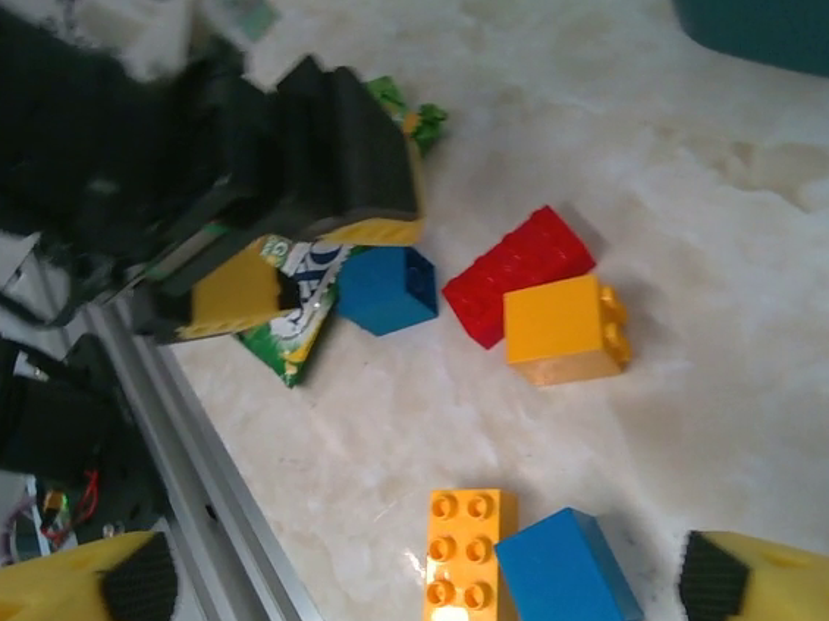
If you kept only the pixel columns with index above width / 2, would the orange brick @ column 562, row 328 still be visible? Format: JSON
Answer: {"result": "yes"}
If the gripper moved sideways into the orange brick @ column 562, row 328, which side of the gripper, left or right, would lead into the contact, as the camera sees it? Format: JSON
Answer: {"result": "right"}
